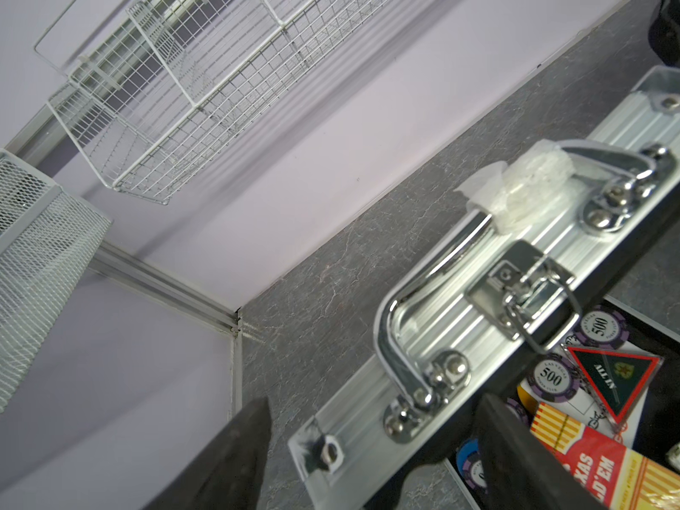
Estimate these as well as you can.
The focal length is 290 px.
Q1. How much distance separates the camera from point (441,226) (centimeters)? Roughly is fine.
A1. About 43 cm from the camera.

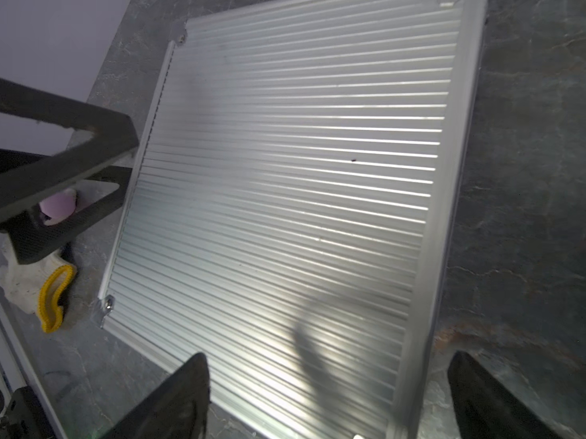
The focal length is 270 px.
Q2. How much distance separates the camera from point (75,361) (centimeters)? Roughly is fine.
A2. About 31 cm from the camera.

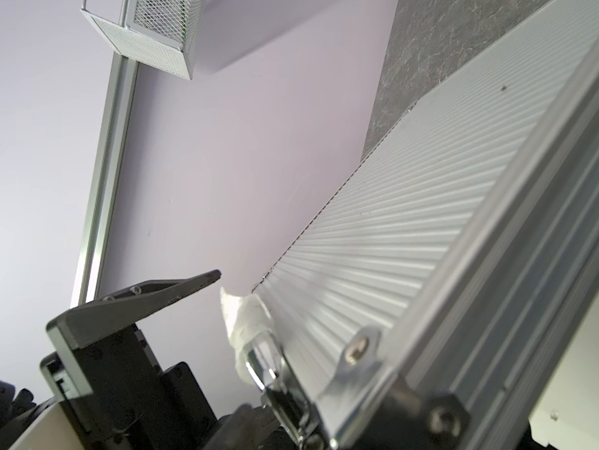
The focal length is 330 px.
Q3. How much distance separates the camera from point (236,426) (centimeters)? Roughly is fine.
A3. About 8 cm from the camera.

